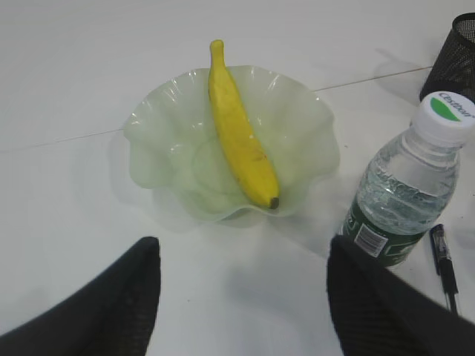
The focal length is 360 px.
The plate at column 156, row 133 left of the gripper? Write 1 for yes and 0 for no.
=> 1
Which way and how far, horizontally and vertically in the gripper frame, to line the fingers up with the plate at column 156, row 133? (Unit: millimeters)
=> Move 92 mm left and 37 mm down.
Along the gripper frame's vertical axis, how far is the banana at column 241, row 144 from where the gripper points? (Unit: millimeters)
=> It's 43 mm down.
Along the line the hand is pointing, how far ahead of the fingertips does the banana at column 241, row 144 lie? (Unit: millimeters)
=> Still 262 mm.
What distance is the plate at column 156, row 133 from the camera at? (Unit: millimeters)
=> Roughly 398 mm from the viewpoint.
